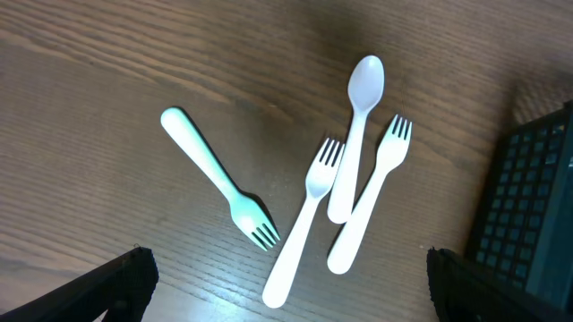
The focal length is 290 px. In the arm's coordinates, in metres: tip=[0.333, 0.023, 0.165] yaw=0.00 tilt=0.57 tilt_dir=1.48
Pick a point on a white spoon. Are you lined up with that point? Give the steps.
White spoon: at (367, 77)
Where the gripper would land: (276, 219)
Offset right in the image ≈ 0.082 m
Offset up in the image ≈ 0.132 m
Image right, in the arm's axes = (cos(yaw), sin(yaw)) = (cos(0.00), sin(0.00)) = (1.000, 0.000)
Image up, in the arm's axes = (-sin(yaw), cos(yaw)) = (0.000, 1.000)
Move = offset right * image right + offset up * image up = 0.082 * (1.000, 0.000) + 0.132 * (0.000, 1.000) = (0.082, 0.132) m
Target = tip + move = (0.333, 0.023) + (0.082, 0.132) = (0.415, 0.155) m
Distance to move = sqrt(0.082^2 + 0.132^2) = 0.155 m
Lined up (within 0.02 m)? 0.155 >= 0.02, so no
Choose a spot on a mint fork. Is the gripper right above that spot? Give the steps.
Mint fork: at (249, 217)
Where the gripper would land: (276, 219)
Offset right in the image ≈ -0.024 m
Offset up in the image ≈ 0.002 m
Image right, in the arm's axes = (cos(yaw), sin(yaw)) = (cos(0.00), sin(0.00)) = (1.000, 0.000)
Image up, in the arm's axes = (-sin(yaw), cos(yaw)) = (0.000, 1.000)
Move = offset right * image right + offset up * image up = -0.024 * (1.000, 0.000) + 0.002 * (0.000, 1.000) = (-0.024, 0.002) m
Target = tip + move = (0.333, 0.023) + (-0.024, 0.002) = (0.309, 0.025) m
Distance to move = sqrt((-0.024)^2 + 0.002^2) = 0.024 m
Lined up (within 0.02 m)? 0.024 >= 0.02, so no
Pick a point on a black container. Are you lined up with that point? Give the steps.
Black container: at (520, 244)
Where the gripper would land: (276, 219)
Offset right in the image ≈ 0.179 m
Offset up in the image ≈ -0.013 m
Image right, in the arm's axes = (cos(yaw), sin(yaw)) = (cos(0.00), sin(0.00)) = (1.000, 0.000)
Image up, in the arm's axes = (-sin(yaw), cos(yaw)) = (0.000, 1.000)
Move = offset right * image right + offset up * image up = 0.179 * (1.000, 0.000) + (-0.013) * (0.000, 1.000) = (0.179, -0.013) m
Target = tip + move = (0.333, 0.023) + (0.179, -0.013) = (0.512, 0.010) m
Distance to move = sqrt(0.179^2 + (-0.013)^2) = 0.179 m
Lined up (within 0.02 m)? 0.179 >= 0.02, so no
